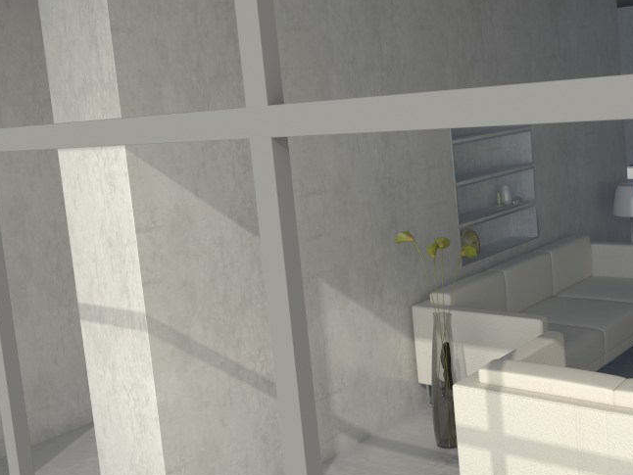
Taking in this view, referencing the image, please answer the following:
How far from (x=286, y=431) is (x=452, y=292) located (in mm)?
3352

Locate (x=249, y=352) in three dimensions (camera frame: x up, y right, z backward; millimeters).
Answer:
(-508, -295, -3949)

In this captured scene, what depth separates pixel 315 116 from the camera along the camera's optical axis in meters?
1.27

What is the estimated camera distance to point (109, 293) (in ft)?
12.1

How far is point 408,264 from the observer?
476 centimetres

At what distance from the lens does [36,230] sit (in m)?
4.98

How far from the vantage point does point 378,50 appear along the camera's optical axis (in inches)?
178

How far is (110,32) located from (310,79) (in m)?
1.10

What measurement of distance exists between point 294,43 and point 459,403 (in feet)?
5.96

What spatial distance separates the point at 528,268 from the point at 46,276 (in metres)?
2.81

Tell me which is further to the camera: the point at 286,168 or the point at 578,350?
the point at 578,350

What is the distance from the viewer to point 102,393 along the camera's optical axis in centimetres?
387

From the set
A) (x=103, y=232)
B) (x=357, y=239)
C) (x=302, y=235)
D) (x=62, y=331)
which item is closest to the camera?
(x=103, y=232)

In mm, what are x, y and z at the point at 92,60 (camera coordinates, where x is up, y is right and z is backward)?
(702, -881, -3474)

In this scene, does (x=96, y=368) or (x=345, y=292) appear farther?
(x=345, y=292)

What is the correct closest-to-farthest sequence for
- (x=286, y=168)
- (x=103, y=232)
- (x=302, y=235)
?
(x=286, y=168) < (x=103, y=232) < (x=302, y=235)

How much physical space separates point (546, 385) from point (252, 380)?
1.36 m

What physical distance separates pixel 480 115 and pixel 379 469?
3336 mm

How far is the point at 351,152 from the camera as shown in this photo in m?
4.39

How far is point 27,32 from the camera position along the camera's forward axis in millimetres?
4875

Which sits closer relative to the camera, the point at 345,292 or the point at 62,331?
the point at 345,292

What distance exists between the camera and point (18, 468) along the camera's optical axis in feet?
6.96

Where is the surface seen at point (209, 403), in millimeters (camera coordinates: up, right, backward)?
(-705, -451, -3798)
